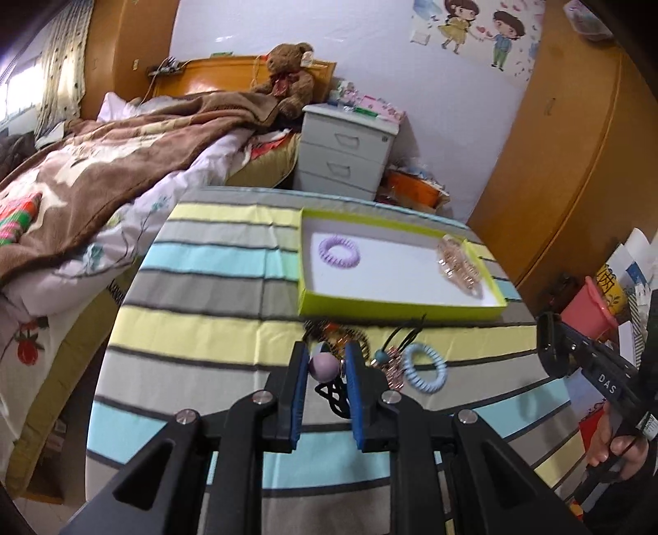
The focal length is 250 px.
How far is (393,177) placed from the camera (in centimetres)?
119.7

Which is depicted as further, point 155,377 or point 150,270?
point 150,270

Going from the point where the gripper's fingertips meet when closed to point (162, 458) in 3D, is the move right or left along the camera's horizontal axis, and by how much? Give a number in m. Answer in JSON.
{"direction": "left", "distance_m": 0.044}

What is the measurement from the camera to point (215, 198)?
364 millimetres

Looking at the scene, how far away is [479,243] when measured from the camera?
0.463m

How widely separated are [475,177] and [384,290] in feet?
4.637

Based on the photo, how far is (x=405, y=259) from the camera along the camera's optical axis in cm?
34.6

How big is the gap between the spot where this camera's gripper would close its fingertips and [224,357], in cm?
11.1

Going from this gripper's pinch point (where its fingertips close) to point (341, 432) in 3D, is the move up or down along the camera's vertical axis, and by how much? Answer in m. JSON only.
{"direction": "down", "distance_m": 0.082}

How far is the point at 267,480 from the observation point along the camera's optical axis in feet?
0.446

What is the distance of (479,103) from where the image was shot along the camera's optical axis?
945mm

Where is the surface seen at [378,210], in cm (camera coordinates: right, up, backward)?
(9.7, 13.2, -43.8)

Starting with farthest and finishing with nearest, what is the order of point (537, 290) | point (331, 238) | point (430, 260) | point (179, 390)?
point (537, 290), point (430, 260), point (331, 238), point (179, 390)

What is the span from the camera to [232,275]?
0.858 feet

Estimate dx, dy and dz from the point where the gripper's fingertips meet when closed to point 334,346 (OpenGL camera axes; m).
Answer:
(0.008, -0.023, -0.095)

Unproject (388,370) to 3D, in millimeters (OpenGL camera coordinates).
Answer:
(55, -77, -209)

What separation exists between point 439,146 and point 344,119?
2.222 feet

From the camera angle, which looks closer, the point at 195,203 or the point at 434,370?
the point at 434,370

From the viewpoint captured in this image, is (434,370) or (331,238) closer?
(434,370)

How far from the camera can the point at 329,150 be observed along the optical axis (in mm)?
977

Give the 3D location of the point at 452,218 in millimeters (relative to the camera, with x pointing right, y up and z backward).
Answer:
(819, 419, -1452)

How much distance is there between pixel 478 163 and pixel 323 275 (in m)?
1.447

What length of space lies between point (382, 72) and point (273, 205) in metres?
1.286

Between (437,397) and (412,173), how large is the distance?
1.302 metres

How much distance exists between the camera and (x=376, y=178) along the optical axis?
1.011 meters

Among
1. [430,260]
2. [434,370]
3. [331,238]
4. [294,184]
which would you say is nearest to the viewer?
[434,370]

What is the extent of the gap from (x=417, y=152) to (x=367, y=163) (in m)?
0.524
